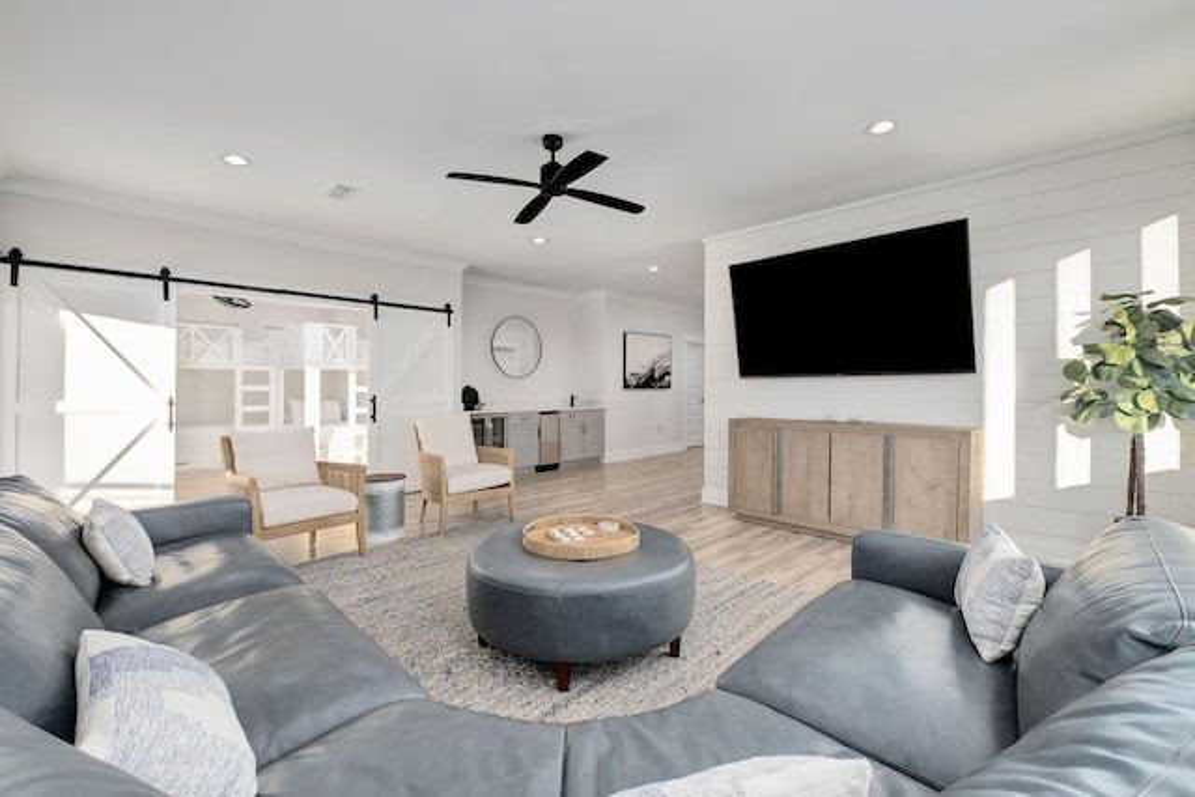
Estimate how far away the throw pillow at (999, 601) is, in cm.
138.8
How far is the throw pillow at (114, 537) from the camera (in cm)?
187.4
